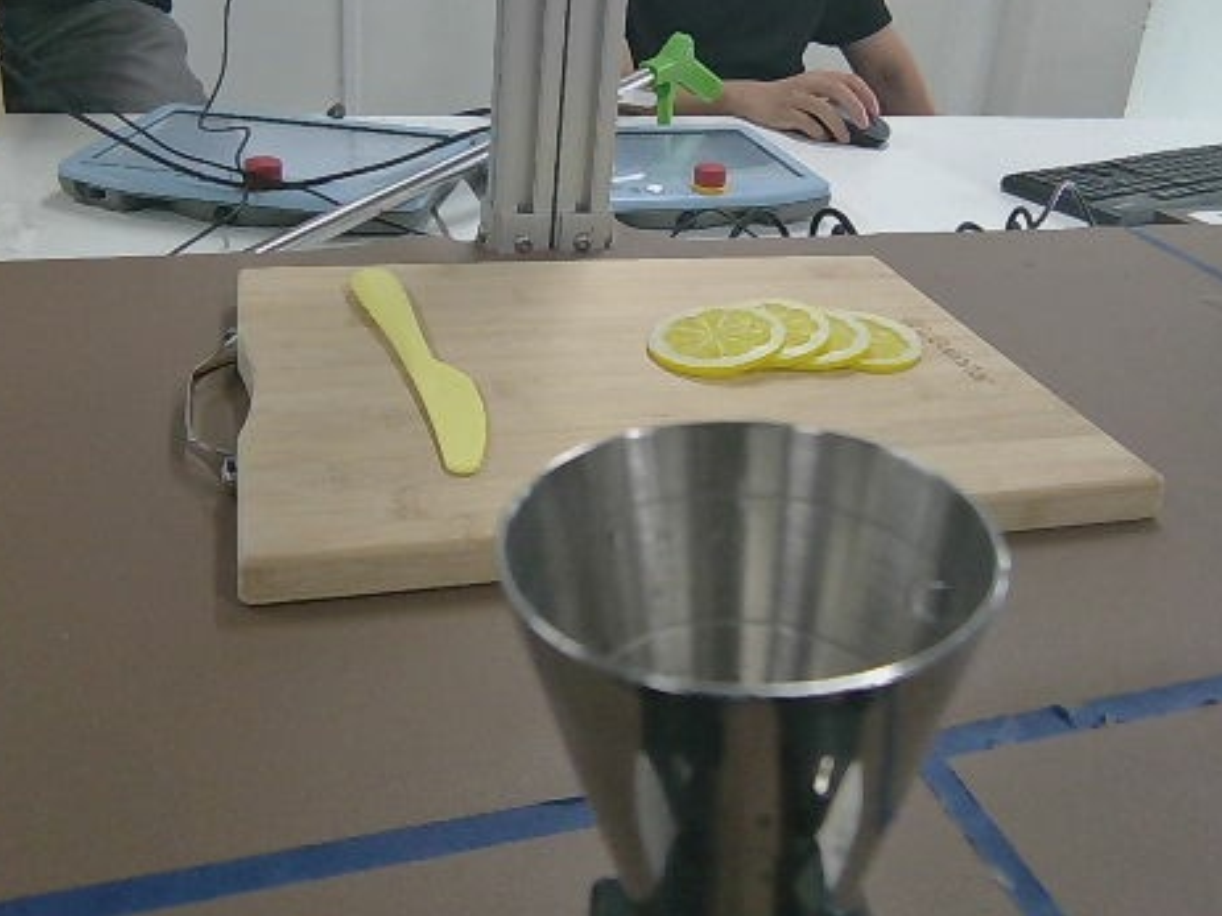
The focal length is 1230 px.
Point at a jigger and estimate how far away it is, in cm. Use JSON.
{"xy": [753, 603], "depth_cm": 17.3}
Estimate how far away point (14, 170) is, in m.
1.036
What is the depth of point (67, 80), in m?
1.310
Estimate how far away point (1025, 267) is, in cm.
72.0
